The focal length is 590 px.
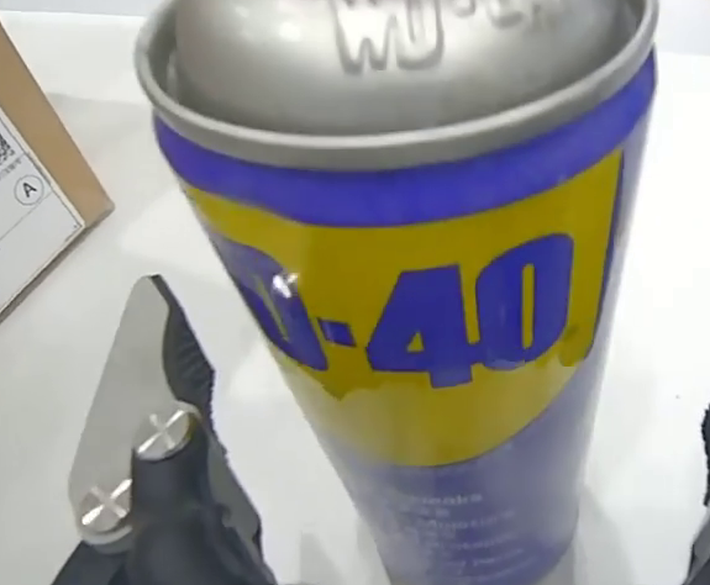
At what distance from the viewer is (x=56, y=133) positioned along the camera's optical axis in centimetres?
28.8

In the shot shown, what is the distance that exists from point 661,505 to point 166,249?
233mm

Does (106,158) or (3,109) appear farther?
(106,158)

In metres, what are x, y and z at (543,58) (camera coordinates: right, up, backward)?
(0.018, 0.024, -0.056)

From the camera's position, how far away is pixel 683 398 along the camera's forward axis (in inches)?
7.22

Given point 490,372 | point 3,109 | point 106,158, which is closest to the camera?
point 490,372

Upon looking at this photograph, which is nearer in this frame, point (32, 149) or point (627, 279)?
point (627, 279)

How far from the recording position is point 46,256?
298mm

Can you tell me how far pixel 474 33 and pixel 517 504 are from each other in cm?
9.0

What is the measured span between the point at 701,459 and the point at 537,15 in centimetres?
16.3

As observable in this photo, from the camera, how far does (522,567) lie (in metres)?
0.14

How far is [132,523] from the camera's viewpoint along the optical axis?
84mm

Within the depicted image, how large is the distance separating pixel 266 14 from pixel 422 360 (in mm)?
45

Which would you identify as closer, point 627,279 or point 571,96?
point 571,96

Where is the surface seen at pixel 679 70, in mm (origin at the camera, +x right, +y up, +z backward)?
(186, 131, -310)

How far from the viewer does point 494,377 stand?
8.2 centimetres

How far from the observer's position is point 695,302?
0.21 m

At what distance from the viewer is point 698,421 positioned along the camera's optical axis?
0.576 feet

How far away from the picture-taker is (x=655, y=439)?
0.18m

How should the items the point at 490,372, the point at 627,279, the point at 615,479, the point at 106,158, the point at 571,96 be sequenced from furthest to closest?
the point at 106,158 → the point at 627,279 → the point at 615,479 → the point at 490,372 → the point at 571,96

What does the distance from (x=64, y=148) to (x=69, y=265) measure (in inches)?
2.09

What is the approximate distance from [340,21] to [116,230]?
27.8 cm

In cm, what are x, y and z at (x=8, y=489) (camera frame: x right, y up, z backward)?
(-11.7, -6.6, -23.0)
